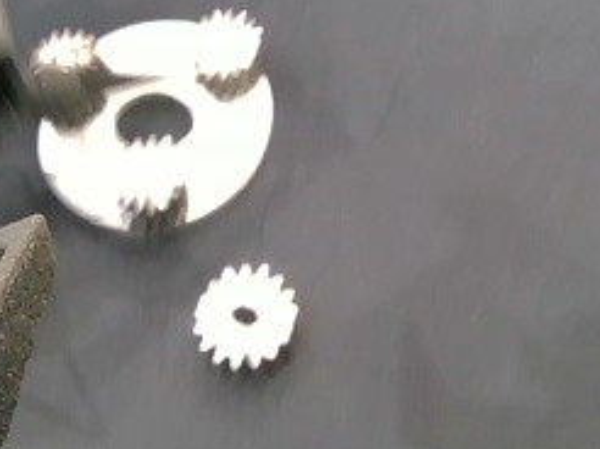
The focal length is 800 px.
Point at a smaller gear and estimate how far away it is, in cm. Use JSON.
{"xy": [250, 311], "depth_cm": 42.0}
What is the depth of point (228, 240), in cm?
44.7
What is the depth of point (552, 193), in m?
0.449
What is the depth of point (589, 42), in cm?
48.8
